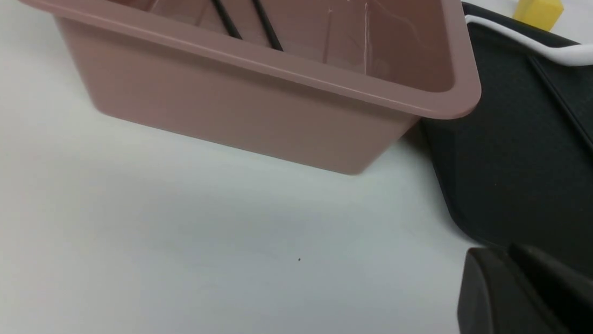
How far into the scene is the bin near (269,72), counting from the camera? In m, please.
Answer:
I'd estimate 0.205 meters.
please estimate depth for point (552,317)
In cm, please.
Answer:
That's 8.7 centimeters.
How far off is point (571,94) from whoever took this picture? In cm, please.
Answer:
Point (571,94) sits about 42.9 centimeters away.
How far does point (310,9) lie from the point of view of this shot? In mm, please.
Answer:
About 417 millimeters from the camera.
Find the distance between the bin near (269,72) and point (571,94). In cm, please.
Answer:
Around 34.3 centimeters, point to point.
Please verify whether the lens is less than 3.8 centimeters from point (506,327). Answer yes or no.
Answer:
No
